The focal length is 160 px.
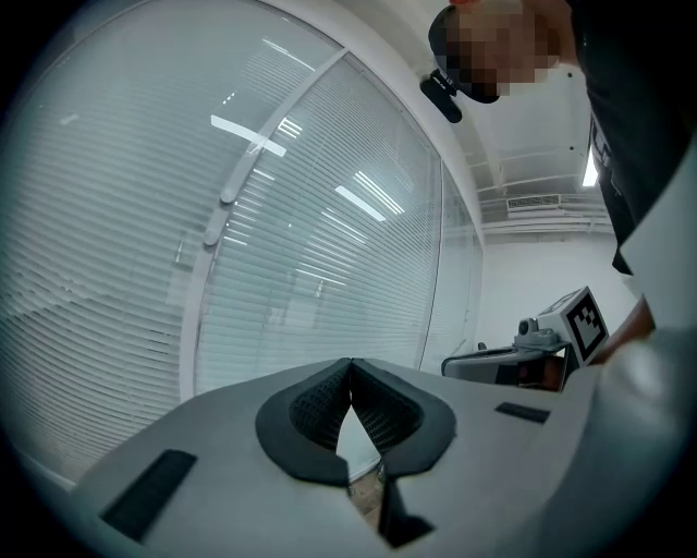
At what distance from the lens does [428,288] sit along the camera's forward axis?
943 mm

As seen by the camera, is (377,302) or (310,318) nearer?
(310,318)

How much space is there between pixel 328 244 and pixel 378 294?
292 mm

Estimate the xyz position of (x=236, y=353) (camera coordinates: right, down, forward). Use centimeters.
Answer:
(-27.7, 18.5, 33.7)

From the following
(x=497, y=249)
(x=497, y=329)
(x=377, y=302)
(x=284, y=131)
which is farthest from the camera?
(x=497, y=249)

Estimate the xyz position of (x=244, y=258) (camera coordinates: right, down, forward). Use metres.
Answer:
(-0.247, -0.047, 0.347)

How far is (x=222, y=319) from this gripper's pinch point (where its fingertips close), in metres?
0.37

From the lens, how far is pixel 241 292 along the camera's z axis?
1.133 feet

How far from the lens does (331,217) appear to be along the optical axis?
1.649 ft

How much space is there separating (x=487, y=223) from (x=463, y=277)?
1.93 meters

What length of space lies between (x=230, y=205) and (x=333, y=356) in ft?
1.74

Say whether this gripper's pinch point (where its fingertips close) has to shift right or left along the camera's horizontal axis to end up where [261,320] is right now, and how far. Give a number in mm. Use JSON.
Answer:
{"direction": "left", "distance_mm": 229}

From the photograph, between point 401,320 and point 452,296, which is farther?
point 452,296

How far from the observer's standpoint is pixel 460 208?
4.856 ft

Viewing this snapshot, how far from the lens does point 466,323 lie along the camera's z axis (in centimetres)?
173.9

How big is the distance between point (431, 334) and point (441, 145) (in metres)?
1.74

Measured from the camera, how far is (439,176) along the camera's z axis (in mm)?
1122

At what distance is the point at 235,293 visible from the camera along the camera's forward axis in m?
0.34

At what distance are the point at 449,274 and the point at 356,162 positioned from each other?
106.9 cm

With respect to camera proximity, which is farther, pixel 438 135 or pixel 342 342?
pixel 438 135

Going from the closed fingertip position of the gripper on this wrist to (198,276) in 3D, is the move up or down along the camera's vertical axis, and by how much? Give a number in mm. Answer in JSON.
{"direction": "up", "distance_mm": 58}

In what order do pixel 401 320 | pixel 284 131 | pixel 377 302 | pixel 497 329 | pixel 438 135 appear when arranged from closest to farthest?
pixel 284 131
pixel 377 302
pixel 401 320
pixel 438 135
pixel 497 329

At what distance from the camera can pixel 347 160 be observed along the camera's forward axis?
53.4 cm

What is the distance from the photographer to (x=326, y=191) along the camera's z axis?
48.4 centimetres

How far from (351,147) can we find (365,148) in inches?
3.47

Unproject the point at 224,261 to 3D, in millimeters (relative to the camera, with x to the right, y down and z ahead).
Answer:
(-281, -40, 318)

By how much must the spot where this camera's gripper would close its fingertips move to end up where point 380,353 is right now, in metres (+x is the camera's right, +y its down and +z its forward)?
(0.128, 0.276, 0.568)
